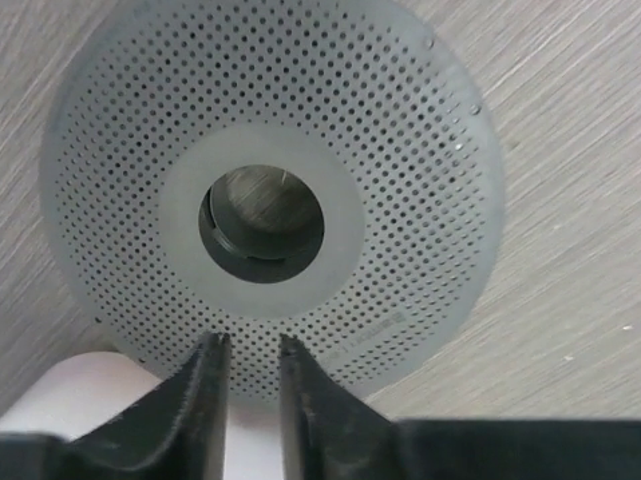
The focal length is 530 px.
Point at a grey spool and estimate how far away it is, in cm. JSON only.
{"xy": [291, 68], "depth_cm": 19.5}
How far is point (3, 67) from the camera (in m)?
0.275
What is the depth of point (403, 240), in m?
0.219
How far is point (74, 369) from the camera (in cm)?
31.7
